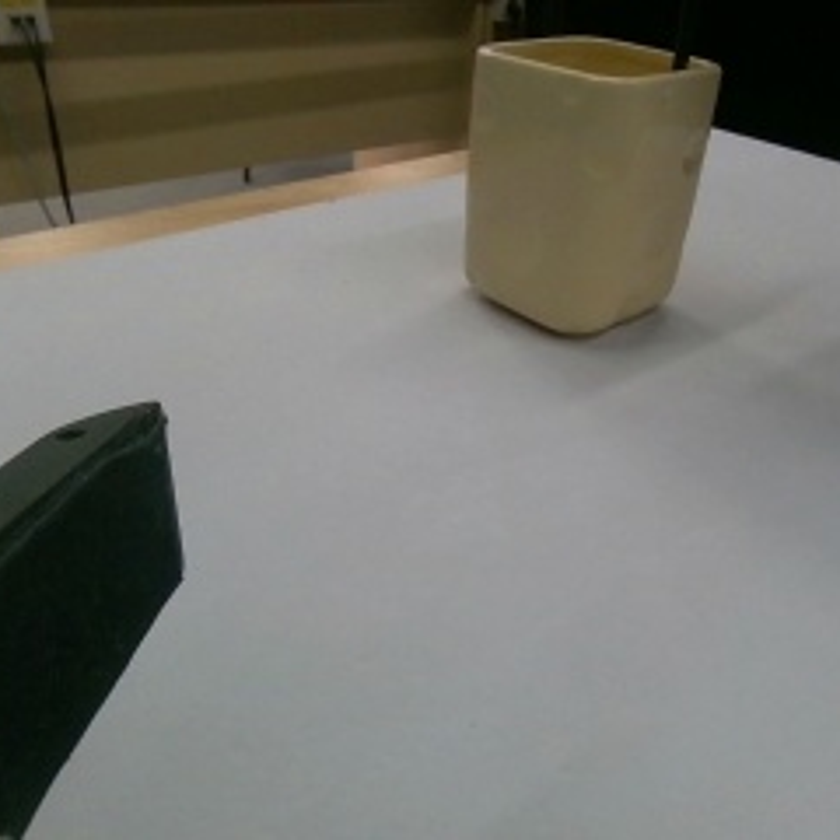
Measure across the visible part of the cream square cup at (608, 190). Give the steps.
Real size ≈ 10.1 cm
Edges: (469, 161), (692, 208)
Size in the image = sqrt((692 - 469)^2 + (208 - 161)^2) = 228 px
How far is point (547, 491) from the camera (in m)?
0.258
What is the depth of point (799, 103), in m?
1.005
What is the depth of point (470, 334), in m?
0.344
